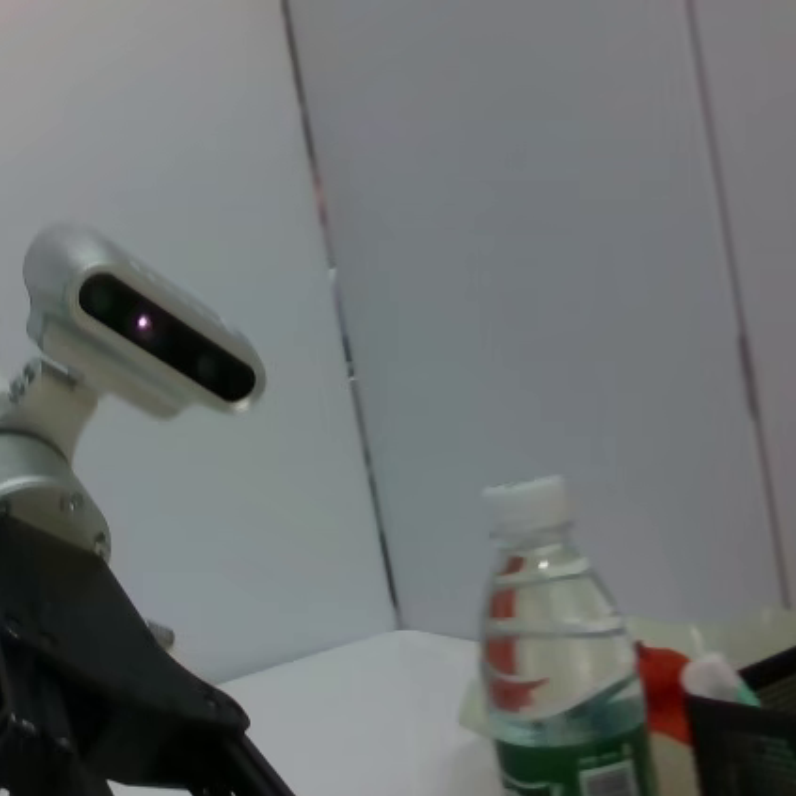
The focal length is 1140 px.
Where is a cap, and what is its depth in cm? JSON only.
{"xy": [529, 507], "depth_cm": 43.5}
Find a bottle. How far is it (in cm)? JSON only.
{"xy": [559, 653], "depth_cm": 42.9}
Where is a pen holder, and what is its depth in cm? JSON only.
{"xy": [755, 753], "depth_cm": 35.2}
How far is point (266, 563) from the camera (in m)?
0.981
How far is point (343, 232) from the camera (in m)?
0.975
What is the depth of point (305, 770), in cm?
70.4
